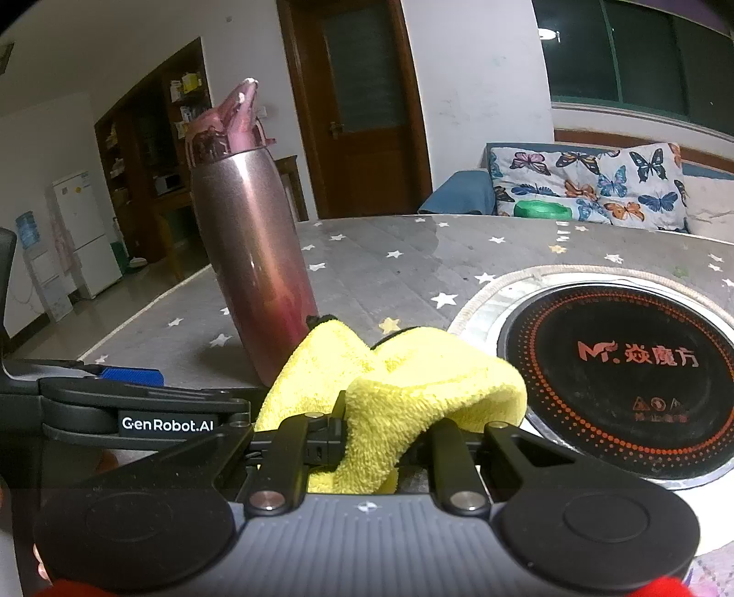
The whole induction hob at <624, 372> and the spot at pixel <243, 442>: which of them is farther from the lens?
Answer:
whole induction hob at <624, 372>
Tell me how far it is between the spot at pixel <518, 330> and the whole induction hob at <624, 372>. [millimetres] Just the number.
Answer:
93
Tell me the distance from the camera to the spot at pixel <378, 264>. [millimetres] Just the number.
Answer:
399
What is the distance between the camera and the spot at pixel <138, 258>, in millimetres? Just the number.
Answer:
3403
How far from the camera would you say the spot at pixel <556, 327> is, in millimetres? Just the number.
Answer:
244
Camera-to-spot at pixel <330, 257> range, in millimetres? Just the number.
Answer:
449
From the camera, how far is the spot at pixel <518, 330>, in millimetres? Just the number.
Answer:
251
